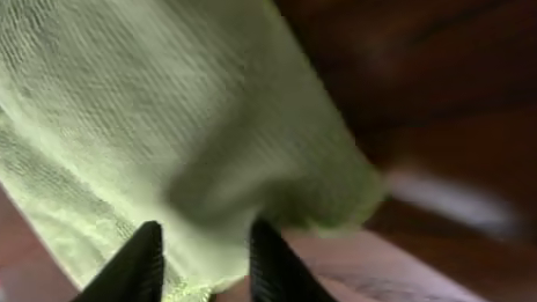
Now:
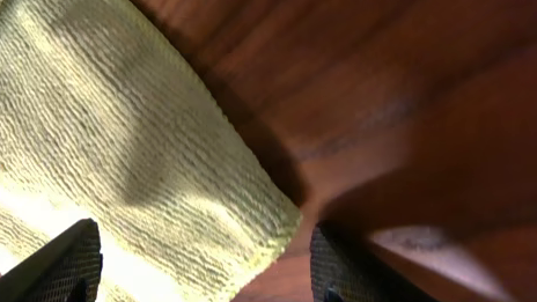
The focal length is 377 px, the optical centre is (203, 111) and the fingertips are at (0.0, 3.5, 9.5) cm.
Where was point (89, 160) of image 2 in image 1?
[135, 96]
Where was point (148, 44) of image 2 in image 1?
out of view
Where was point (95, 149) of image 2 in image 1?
[141, 85]
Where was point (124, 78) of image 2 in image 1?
[187, 2]
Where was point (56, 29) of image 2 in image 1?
out of view
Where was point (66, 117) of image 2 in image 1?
[105, 42]
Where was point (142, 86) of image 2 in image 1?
[210, 14]
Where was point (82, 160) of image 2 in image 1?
[127, 96]
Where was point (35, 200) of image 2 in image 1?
[60, 134]
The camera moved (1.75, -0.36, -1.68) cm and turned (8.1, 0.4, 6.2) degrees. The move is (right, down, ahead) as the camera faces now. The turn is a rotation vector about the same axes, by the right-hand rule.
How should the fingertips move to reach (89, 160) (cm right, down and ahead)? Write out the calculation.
In image 1: (135, 96)
Lens distortion: small
Without the rotation = (135, 96) rotated by (-8.1, -0.4, -6.2) degrees = (134, 157)
Parallax in x = 134 - 89 = 45 px
Pixels from centre = 134 - 203 = -69 px
Depth = (focal length * move right - pixels from centre * move ahead) / parallax = (377 * 1.75 - (-69) * (-1.68)) / 45 = (659.75 - 115.92) / 45 = 543.83 / 45 = 12.1 cm
Right of the camera = (x - centre x) * depth / focal length = (89 - 203) * 12.1 / 377 = -3.7 cm
Down from the camera = (y - centre y) * depth / focal length = (160 - 111) * 12.1 / 377 = 1.6 cm
Offset = (right, down, depth) - fingertips = (-3.7, 1.6, 12.1) - (0.0, 3.5, 9.5) = (-3.7, -1.9, 2.6) cm
Between the fingers? no
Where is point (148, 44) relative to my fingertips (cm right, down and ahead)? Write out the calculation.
In image 1: out of view, so can't triangulate
Depth by eye ~ 11.4 cm
Right of the camera = (x - centre x) * depth / focal length = (148 - 203) * 11.4 / 377 = -1.7 cm
Down from the camera = (y - centre y) * depth / focal length = (44 - 111) * 11.4 / 377 = -2.0 cm
Offset = (right, down, depth) - fingertips = (-1.7, -2.0, 11.4) - (0.0, 3.5, 9.5) = (-1.7, -5.5, 1.9) cm
Between the fingers? no
